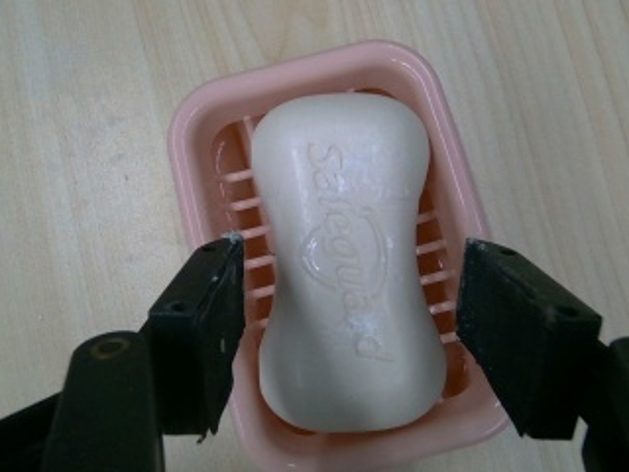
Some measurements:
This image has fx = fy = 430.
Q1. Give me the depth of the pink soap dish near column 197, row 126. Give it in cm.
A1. 12.7 cm.

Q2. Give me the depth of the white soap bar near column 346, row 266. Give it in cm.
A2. 10.7 cm.

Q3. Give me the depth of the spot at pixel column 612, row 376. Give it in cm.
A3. 6.4 cm.

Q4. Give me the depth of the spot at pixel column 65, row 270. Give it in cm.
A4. 15.7 cm.

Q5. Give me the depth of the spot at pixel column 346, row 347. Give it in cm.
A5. 10.6 cm.

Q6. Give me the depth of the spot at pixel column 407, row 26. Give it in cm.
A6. 16.5 cm.

